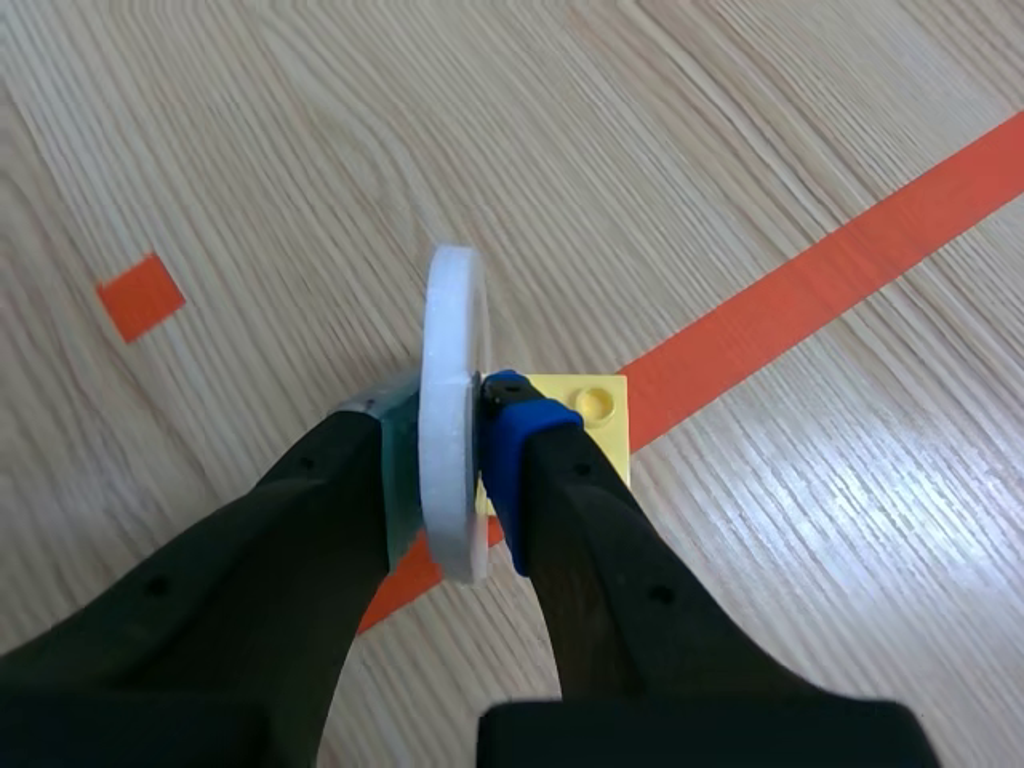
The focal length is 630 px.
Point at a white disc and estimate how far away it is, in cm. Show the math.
Pixel: (456, 343)
Opposite edges: (450, 578), (455, 247)
Size in pixels = √((455 − 450)² + (578 − 247)²) = 331 px
Actual size ≈ 5.8 cm
Distance from the camera = focal length × actual size / size in pixels = 630 × 5.8 / 331 = 11.0 cm
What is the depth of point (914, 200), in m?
0.19
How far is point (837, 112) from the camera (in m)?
0.20
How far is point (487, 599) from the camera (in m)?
0.16
